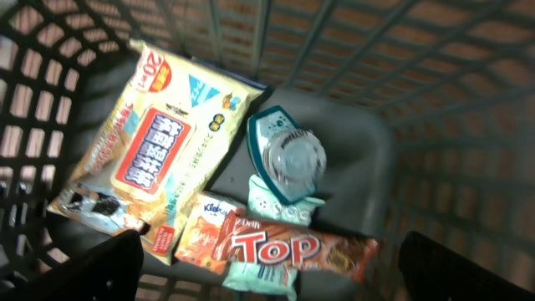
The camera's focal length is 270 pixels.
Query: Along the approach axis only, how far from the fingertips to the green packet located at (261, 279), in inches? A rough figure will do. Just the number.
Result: 5
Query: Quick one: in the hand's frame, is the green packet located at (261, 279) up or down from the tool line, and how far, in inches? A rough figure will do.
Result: down: 7
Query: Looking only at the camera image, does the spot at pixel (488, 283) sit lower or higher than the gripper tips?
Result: lower
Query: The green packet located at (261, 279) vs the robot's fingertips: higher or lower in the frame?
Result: lower
